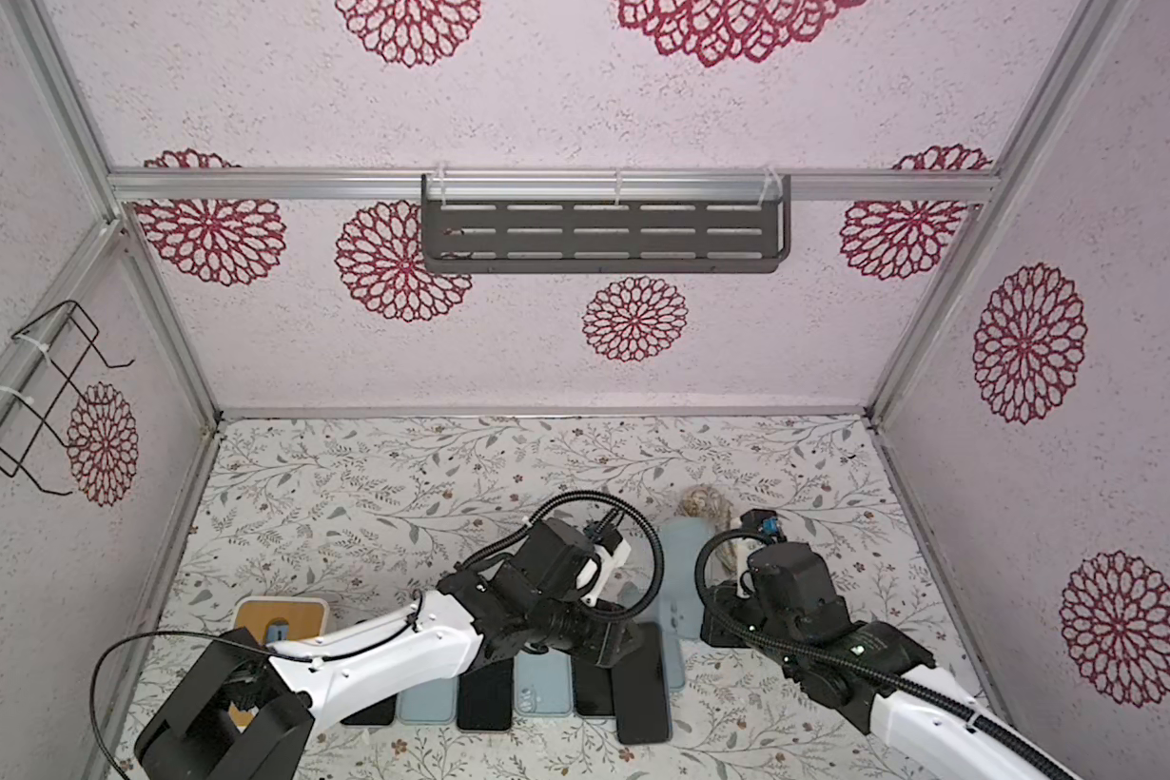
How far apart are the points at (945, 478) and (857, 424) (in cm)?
17.1
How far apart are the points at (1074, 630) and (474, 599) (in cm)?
76.3
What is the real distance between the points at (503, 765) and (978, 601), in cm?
74.3
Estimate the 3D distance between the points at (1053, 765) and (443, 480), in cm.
84.6
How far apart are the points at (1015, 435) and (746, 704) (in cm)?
52.3
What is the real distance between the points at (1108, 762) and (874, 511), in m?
0.42
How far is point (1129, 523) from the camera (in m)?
0.79
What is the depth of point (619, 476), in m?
1.16
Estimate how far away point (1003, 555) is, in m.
0.98
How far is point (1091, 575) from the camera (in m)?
0.84
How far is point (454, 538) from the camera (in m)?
1.07
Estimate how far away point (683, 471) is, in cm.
116.6
